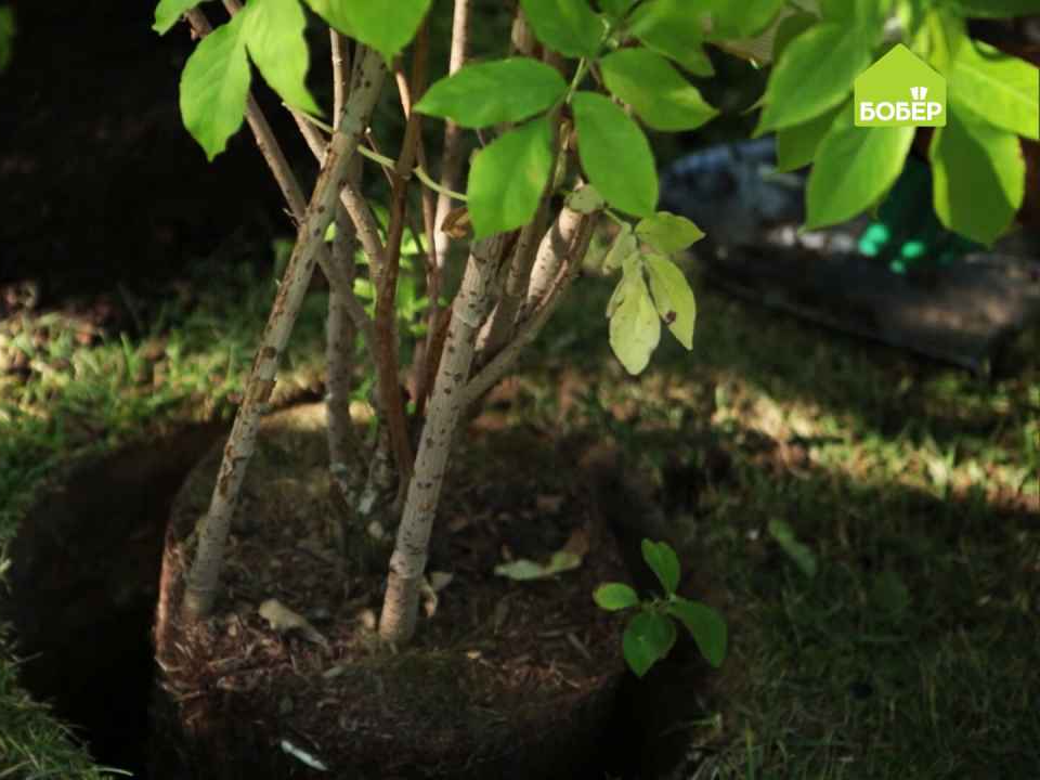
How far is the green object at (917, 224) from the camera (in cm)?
323.6
